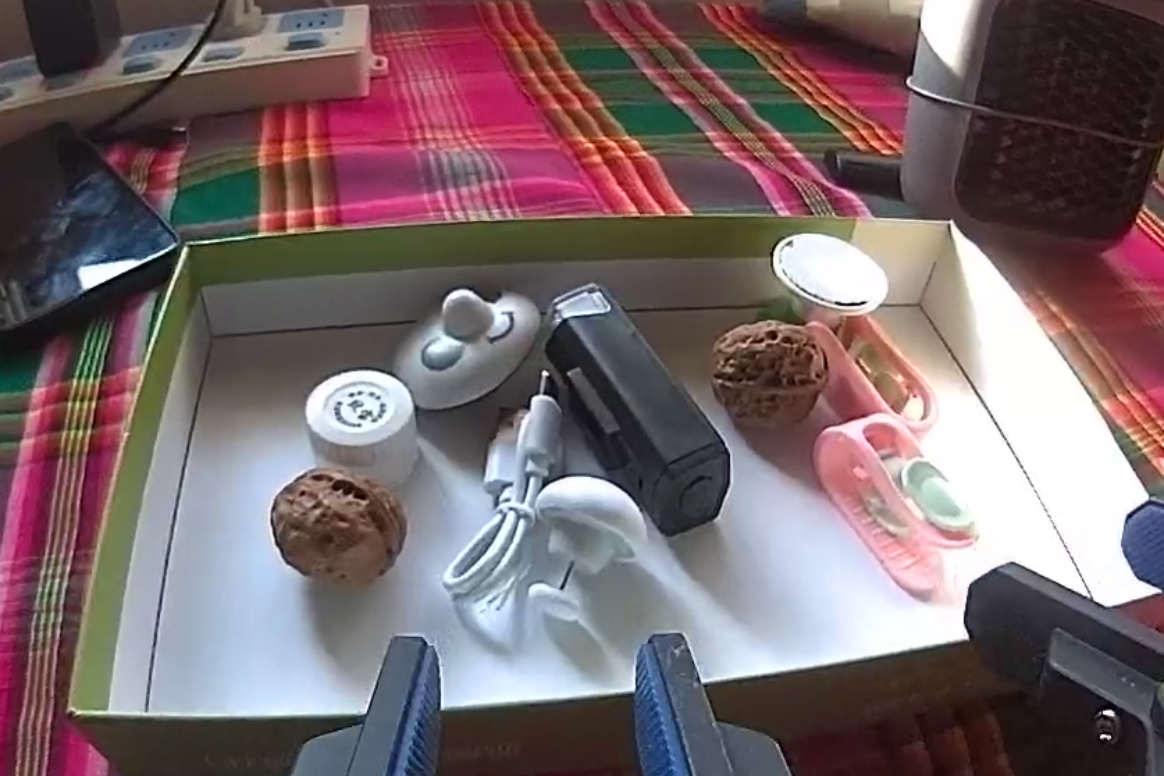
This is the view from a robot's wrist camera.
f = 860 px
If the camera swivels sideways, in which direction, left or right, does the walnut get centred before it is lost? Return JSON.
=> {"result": "left"}
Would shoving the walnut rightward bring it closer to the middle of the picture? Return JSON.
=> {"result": "yes"}
